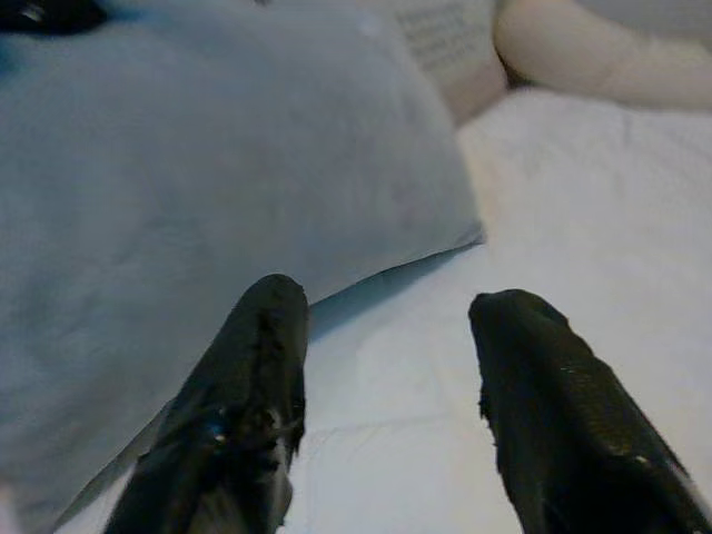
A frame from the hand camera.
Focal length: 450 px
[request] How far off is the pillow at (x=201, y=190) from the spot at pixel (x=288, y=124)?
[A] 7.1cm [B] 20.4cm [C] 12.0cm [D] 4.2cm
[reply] [A]
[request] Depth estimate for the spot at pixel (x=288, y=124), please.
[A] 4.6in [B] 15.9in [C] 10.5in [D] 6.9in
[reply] [C]
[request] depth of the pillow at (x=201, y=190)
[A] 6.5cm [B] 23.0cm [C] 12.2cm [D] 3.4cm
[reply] [B]
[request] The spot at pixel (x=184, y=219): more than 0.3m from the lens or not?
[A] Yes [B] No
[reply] [B]
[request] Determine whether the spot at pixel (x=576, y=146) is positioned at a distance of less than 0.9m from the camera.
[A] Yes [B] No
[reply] [A]
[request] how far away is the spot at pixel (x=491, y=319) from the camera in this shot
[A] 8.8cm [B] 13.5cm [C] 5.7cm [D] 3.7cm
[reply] [A]
